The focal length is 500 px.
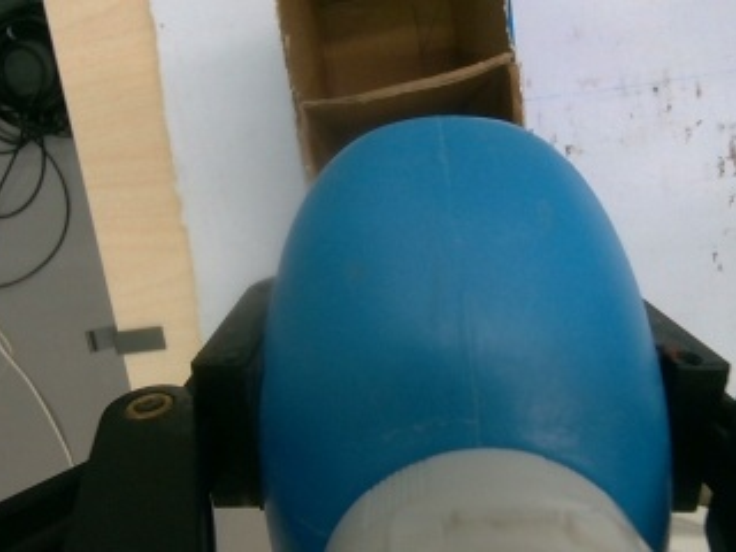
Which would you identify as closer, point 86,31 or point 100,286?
point 86,31

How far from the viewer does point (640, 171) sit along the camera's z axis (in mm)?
380

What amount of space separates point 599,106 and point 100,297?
3.711ft

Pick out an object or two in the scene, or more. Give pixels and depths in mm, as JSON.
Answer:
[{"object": "cardboard divider", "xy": [405, 90], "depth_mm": 221}]

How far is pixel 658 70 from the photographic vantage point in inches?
14.49

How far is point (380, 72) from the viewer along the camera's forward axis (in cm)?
37.5

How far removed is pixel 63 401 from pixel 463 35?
1265 millimetres

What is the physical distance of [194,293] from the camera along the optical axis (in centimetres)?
43.7

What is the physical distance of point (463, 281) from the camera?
2.70 inches

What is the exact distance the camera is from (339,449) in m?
0.066

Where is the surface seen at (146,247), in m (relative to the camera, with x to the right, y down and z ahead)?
(-0.190, -0.025, 0.435)

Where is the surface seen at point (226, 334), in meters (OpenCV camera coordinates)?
(-0.023, 0.010, 0.084)

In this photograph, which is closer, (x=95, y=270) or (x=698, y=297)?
(x=698, y=297)

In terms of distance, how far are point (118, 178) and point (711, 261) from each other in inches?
19.33

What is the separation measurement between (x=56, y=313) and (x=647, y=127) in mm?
1254

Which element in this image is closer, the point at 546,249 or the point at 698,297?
the point at 546,249

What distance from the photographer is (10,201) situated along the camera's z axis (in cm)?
114.4

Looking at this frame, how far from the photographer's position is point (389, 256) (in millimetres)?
72
